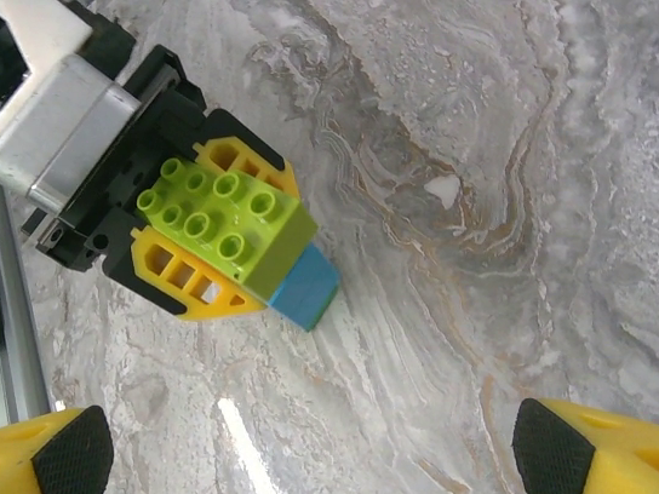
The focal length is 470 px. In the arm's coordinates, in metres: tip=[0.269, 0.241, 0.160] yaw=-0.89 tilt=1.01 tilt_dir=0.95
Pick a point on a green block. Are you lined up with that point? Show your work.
Green block: pixel (233, 219)
Spot straight below the gripper: (439, 472)
Gap right in the picture ≈ -0.038 m
Gap up in the picture ≈ 0.073 m
Picture right, in the arm's axes = (cos(yaw), sin(yaw)) = (cos(-0.89), sin(-0.89)) = (0.629, -0.777)
Picture up, in the arm's axes = (-sin(yaw), cos(yaw)) = (0.777, 0.629)
Move = gap right × picture right + gap up × picture up = -0.038 × (0.629, -0.777) + 0.073 × (0.777, 0.629) = (0.033, 0.075) m
New position = tip + move = (0.269, 0.241) + (0.033, 0.075) = (0.302, 0.316) m
Distance to move = √(0.033² + 0.075²) = 0.082 m
Lined up (within 0.02 m)? 0.082 ≥ 0.02, so no
